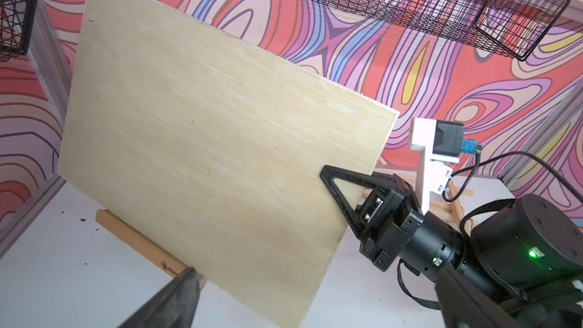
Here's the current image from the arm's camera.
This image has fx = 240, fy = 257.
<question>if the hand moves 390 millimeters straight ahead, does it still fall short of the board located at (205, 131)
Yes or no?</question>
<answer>No</answer>
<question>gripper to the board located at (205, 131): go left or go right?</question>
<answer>Left</answer>
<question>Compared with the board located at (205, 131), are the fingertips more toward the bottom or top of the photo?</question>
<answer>Bottom</answer>
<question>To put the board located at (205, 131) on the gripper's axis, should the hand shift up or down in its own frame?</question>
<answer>Down</answer>
